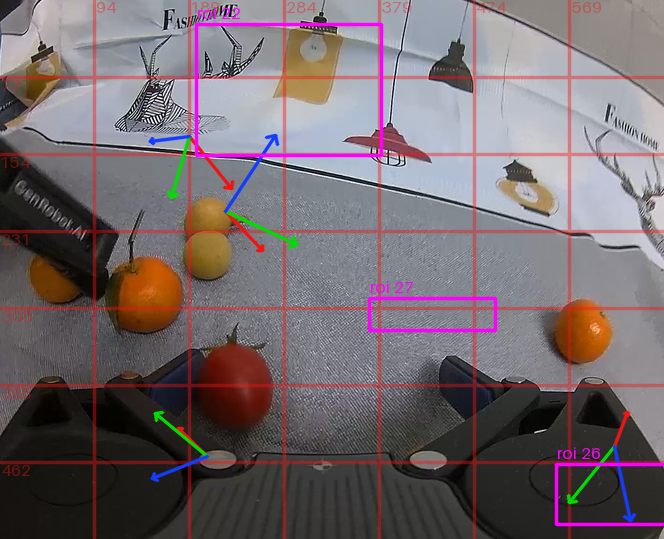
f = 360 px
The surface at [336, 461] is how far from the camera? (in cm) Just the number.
5.8
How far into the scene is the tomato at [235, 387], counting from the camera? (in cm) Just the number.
12.3
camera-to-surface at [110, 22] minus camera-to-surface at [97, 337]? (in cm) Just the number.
17.1
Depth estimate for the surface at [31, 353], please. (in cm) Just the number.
13.0
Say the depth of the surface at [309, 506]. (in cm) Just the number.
4.6
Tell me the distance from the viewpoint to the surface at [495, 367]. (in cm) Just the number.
16.7
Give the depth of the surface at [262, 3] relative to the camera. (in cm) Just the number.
30.7
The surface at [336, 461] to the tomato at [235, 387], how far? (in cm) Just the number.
7.5
